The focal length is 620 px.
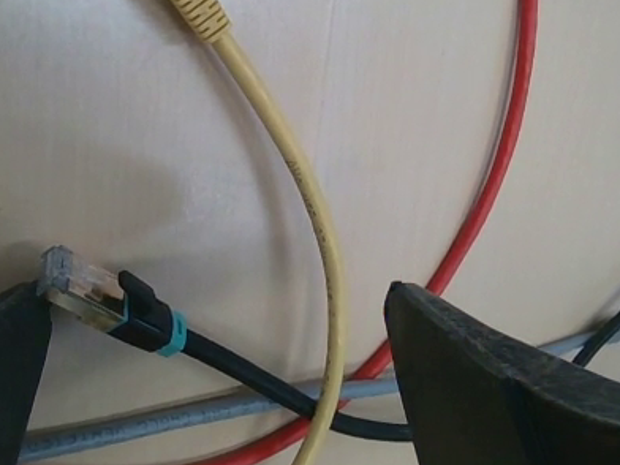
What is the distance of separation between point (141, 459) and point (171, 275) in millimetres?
58

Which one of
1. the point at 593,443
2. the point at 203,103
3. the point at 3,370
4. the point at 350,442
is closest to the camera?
the point at 593,443

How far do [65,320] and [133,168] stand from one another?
0.04 m

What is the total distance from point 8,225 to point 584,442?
0.395 ft

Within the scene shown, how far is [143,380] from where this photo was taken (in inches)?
6.77

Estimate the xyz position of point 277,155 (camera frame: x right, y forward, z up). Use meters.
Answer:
(-0.010, 0.182, 0.022)

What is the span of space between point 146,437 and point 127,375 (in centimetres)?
2.4

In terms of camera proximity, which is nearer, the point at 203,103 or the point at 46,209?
the point at 46,209

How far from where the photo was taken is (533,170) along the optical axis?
276 millimetres

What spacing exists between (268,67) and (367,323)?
105 millimetres

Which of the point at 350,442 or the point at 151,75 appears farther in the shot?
the point at 350,442

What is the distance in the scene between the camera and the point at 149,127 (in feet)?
0.50

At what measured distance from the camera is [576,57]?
273 mm

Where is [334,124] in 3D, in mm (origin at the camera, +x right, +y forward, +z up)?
(7, 193, 33)

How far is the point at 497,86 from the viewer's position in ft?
0.79

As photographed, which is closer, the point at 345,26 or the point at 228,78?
the point at 228,78

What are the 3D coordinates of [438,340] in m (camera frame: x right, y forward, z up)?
(0.023, 0.116, -0.020)

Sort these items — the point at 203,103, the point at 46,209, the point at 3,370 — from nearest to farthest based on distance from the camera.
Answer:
the point at 3,370 → the point at 46,209 → the point at 203,103

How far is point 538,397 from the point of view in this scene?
82 mm

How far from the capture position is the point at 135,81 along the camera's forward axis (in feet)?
0.48

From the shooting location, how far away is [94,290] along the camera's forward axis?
0.456 feet

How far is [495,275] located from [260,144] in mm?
148

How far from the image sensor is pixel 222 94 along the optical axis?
0.535 feet
